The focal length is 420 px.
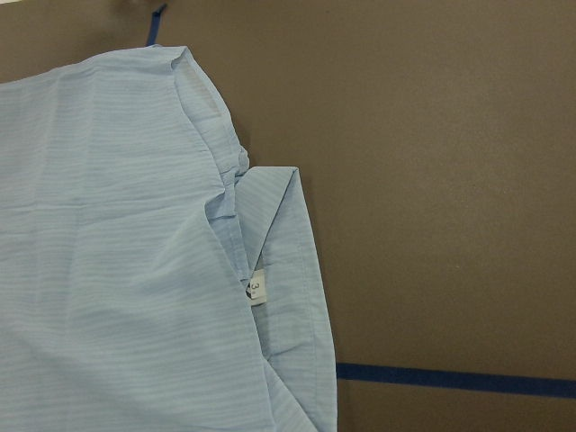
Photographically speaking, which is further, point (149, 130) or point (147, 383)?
point (149, 130)

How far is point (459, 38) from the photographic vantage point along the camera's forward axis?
355 mm

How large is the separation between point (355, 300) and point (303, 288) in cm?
3.6

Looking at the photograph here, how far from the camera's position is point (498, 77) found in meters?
0.33

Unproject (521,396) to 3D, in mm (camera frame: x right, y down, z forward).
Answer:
(137, 107, 244)

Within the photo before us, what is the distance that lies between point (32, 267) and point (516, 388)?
372 millimetres

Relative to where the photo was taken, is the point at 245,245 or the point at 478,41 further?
the point at 478,41

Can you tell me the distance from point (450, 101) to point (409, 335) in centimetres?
18.7

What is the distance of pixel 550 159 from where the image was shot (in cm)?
29.7

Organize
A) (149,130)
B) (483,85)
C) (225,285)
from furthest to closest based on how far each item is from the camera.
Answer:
1. (149,130)
2. (483,85)
3. (225,285)

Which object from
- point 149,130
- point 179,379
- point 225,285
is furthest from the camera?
point 149,130

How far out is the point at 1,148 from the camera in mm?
423

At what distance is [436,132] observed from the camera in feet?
1.06

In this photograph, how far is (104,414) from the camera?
0.29 meters

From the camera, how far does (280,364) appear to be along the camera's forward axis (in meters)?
0.27

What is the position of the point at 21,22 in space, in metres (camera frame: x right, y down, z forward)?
(-0.326, -0.235, 0.503)

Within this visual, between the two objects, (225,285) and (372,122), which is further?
(372,122)

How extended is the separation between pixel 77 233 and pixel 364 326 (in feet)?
0.83

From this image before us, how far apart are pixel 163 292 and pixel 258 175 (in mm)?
118

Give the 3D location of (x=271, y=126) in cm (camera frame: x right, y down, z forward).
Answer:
(-1.5, -7.7, 36.1)

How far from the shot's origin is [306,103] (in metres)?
0.36

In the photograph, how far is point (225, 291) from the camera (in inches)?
12.05

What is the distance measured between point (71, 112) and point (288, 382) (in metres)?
0.34
